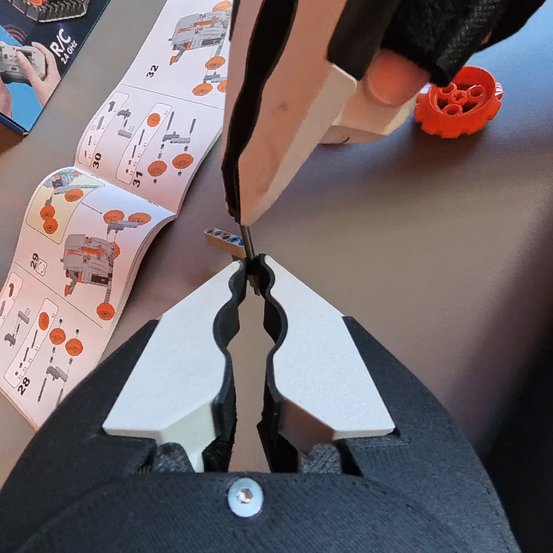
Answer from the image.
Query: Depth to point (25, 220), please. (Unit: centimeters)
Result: 23.2 centimeters
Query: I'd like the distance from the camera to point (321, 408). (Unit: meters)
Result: 0.068 meters
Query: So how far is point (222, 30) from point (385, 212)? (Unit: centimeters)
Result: 20.2 centimeters
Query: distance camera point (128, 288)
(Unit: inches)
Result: 7.8 inches
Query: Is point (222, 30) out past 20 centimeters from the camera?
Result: yes
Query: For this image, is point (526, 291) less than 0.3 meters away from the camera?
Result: yes
